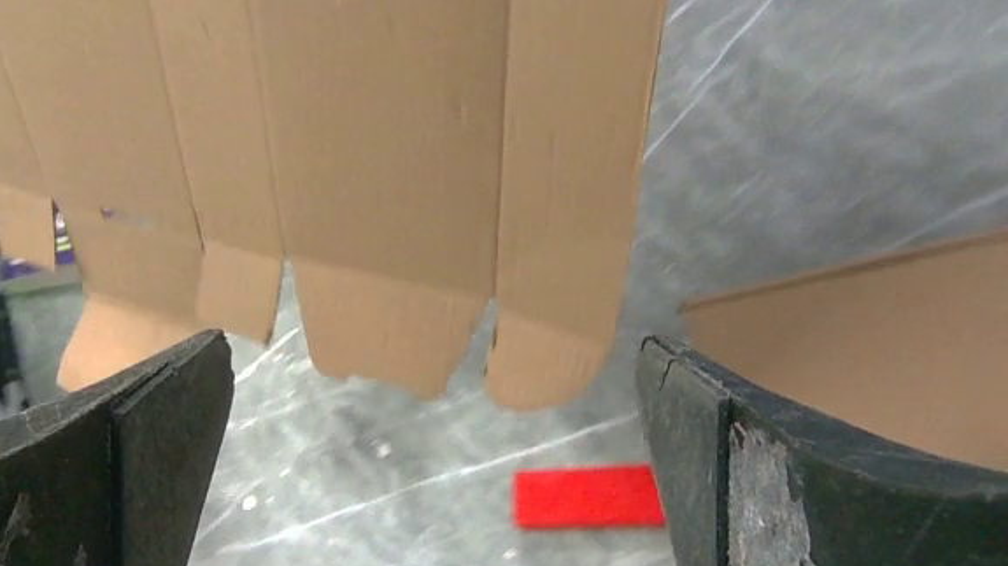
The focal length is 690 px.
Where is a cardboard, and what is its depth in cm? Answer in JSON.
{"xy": [363, 63], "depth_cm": 23.0}
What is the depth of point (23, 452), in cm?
8.1
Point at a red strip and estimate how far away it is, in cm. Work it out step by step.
Location: (600, 496)
Edge pixels: (588, 469), (589, 527)
Size in the image = sqrt((589 - 588)**2 + (527 - 469)**2) = 58 px
Physical size ~ 2.8 cm
Distance = focal length * physical size / size in the image = 690 * 2.8 / 58 = 33.3 cm
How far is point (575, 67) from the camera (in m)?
0.20
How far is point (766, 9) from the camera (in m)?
0.47
